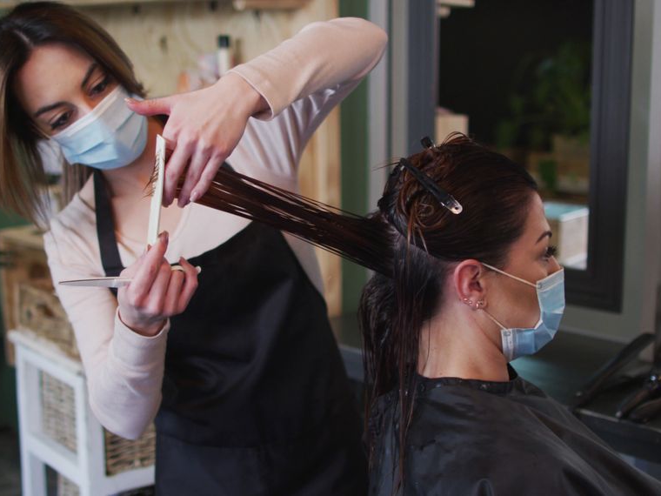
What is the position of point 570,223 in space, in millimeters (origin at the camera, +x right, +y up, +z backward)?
(626, 65, -2216)

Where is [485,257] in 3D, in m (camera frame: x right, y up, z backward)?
(0.23, -0.01, -1.25)

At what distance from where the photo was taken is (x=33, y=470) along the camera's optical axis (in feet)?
8.91

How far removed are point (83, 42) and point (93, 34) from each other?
0.13ft

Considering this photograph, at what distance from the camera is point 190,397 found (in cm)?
153

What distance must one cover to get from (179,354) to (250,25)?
1.30m

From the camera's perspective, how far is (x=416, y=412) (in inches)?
50.2

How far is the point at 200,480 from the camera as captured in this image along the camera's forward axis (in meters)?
1.54

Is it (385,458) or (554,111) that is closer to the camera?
(385,458)

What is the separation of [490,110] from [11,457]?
8.30 feet

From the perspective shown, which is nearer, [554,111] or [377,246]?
[377,246]

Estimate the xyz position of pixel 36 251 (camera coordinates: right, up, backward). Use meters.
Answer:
(-1.07, -0.01, -3.16)

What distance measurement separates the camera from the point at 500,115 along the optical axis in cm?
271

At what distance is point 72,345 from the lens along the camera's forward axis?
2.52 meters

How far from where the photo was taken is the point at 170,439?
1.58m

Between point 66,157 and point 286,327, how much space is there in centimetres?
49

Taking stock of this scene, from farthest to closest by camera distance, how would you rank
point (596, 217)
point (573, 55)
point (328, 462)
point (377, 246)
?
point (573, 55), point (596, 217), point (328, 462), point (377, 246)

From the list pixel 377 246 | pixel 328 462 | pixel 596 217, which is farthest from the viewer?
pixel 596 217

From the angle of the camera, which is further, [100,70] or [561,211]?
[561,211]

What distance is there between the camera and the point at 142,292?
1.10 meters

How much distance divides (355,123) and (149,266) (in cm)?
151

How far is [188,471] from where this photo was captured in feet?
5.10

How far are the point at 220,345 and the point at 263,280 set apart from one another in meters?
0.14
